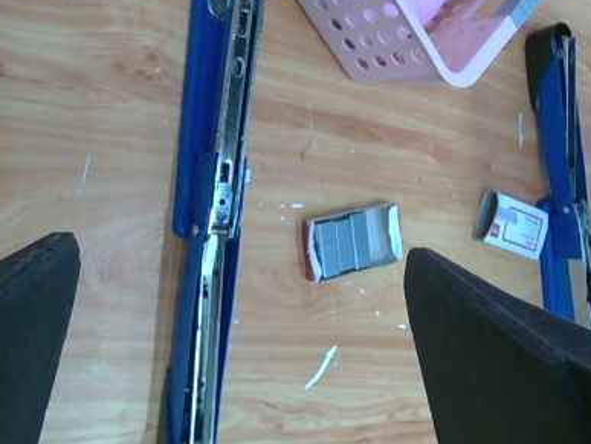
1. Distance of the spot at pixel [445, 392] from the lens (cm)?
12 cm
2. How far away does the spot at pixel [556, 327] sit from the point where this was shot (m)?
0.10 m
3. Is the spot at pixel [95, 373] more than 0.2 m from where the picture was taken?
Yep
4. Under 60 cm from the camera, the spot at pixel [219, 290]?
Yep
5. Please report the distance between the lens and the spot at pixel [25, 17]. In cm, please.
27 cm
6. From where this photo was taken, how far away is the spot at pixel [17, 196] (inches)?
11 in
